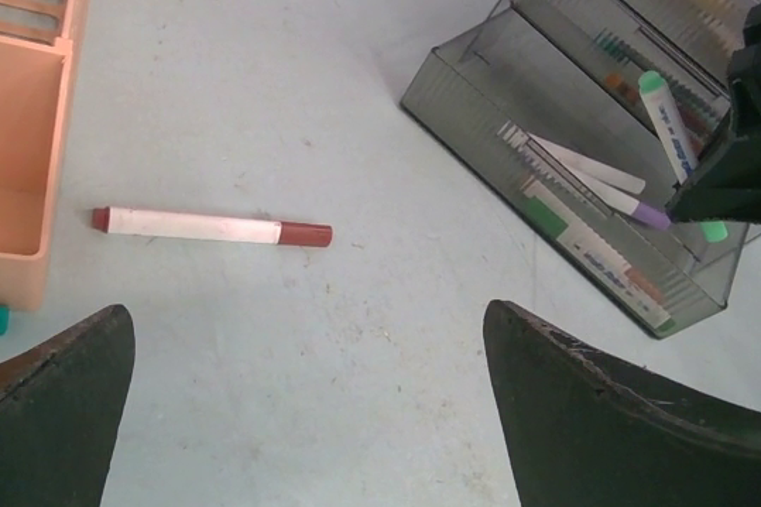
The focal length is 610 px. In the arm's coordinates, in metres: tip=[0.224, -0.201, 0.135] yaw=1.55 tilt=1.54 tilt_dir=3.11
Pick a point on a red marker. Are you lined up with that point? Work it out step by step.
Red marker: pixel (117, 221)
Spot straight below the gripper: (188, 469)
Gap right in the image ≈ -0.050 m
Gap up in the image ≈ 0.105 m
Image right, in the arm's axes = (cos(yaw), sin(yaw)) = (cos(1.55), sin(1.55)) = (0.021, 1.000)
Image up, in the arm's axes = (-sin(yaw), cos(yaw)) = (-1.000, 0.021)
Move = gap right × image right + gap up × image up = -0.050 × (0.021, 1.000) + 0.105 × (-1.000, 0.021) = (-0.106, -0.048) m
Target = tip + move = (0.224, -0.201) + (-0.106, -0.048) = (0.118, -0.249) m
Distance to move = √((-0.106)² + (-0.048)²) = 0.116 m
Lined up (within 0.02 m)? 0.116 ≥ 0.02, so no
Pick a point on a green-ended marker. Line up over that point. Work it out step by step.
Green-ended marker: pixel (652, 86)
Spot straight below the gripper: (188, 469)
Gap right in the image ≈ 0.218 m
Gap up in the image ≈ 0.208 m
Image right, in the arm's axes = (cos(yaw), sin(yaw)) = (cos(1.55), sin(1.55)) = (0.021, 1.000)
Image up, in the arm's axes = (-sin(yaw), cos(yaw)) = (-1.000, 0.021)
Move = gap right × image right + gap up × image up = 0.218 × (0.021, 1.000) + 0.208 × (-1.000, 0.021) = (-0.203, 0.222) m
Target = tip + move = (0.224, -0.201) + (-0.203, 0.222) = (0.021, 0.021) m
Distance to move = √((-0.203)² + 0.222²) = 0.301 m
Already lined up (within 0.02 m)? 0.301 ≥ 0.02, so no
